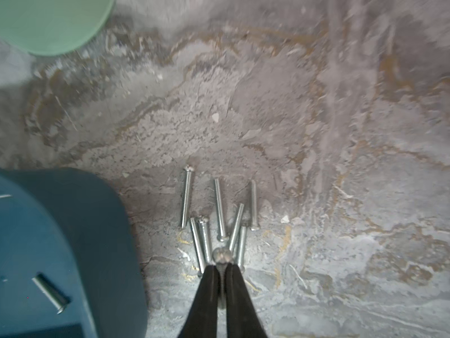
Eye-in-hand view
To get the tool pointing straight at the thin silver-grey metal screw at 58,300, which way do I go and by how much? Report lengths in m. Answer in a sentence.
To face the thin silver-grey metal screw at 58,300 head-on, the hand should translate 0.13 metres left and 0.07 metres down.
